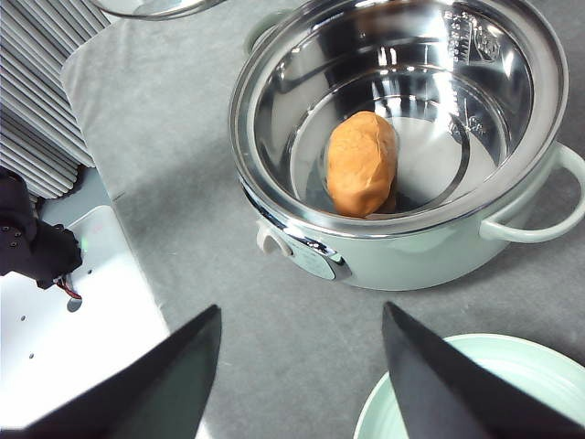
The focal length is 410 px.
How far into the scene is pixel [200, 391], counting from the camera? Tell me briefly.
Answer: 10.4 cm from the camera.
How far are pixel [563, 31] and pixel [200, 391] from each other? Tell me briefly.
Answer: Around 51.3 cm.
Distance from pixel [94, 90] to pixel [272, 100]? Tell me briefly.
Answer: Roughly 38.6 cm.
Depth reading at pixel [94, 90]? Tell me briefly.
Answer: I'd say 62.1 cm.
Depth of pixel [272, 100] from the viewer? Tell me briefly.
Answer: About 37.2 cm.
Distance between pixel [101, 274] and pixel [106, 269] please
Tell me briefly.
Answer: ~0.8 cm
